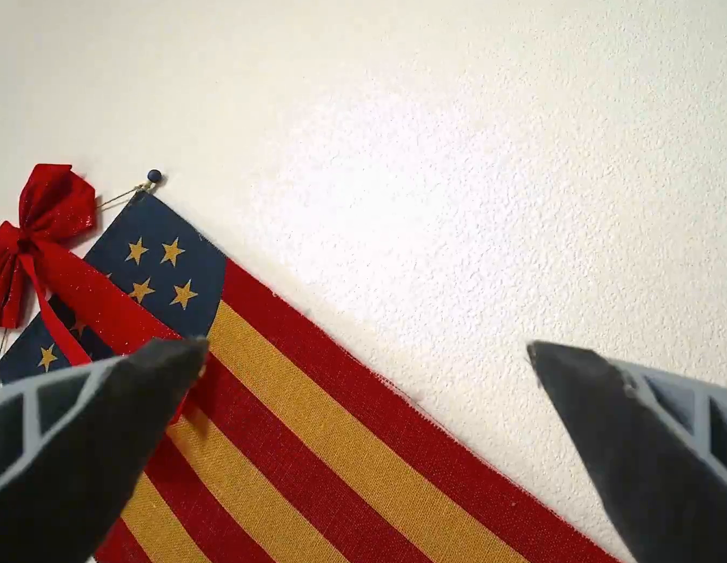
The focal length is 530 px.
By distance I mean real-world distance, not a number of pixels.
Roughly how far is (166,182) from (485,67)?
46.3 centimetres

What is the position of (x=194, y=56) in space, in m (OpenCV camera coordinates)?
(-0.277, -0.363, 0.810)

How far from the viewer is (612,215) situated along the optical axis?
1.654 ft

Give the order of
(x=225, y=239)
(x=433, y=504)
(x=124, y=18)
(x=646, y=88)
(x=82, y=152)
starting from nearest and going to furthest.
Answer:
(x=433, y=504), (x=646, y=88), (x=225, y=239), (x=82, y=152), (x=124, y=18)

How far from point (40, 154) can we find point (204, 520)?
2.277ft

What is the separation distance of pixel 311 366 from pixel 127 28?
2.551 feet

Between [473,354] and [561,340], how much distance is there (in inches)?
3.21

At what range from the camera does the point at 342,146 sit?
2.112 ft

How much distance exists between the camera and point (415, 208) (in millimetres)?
580

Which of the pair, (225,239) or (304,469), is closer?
(304,469)

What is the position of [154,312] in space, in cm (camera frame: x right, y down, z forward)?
(-25.6, 4.2, 64.4)

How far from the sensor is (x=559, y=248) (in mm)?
512

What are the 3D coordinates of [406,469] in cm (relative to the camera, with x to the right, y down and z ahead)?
(3.9, 17.0, 48.2)

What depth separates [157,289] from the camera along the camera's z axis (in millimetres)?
654

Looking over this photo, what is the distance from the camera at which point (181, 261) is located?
0.66 meters

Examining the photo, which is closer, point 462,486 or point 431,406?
point 462,486

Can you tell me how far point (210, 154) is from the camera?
28.22 inches

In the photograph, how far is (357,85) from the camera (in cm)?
67.3

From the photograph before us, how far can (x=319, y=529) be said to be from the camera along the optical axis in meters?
0.49

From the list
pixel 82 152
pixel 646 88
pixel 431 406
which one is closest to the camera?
pixel 431 406

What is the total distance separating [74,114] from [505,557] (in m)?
0.92

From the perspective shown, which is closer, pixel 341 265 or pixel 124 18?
pixel 341 265

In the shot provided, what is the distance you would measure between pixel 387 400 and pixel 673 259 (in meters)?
0.30
